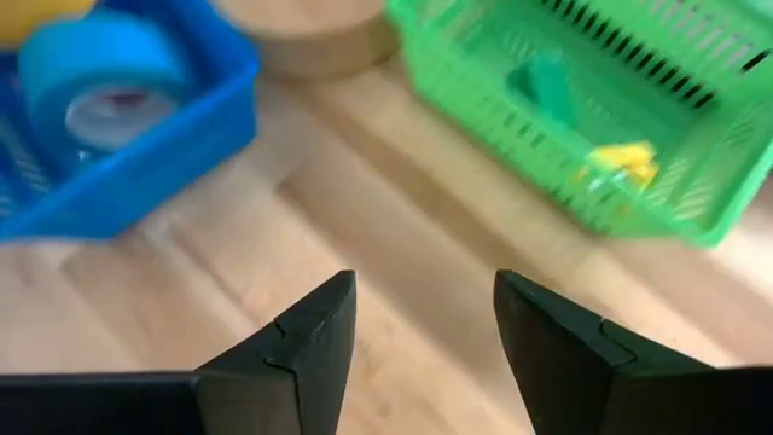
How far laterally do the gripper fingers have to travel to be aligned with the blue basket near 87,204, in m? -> 0.123 metres to the left
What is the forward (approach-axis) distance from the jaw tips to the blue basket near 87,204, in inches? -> roughly 1.5 inches
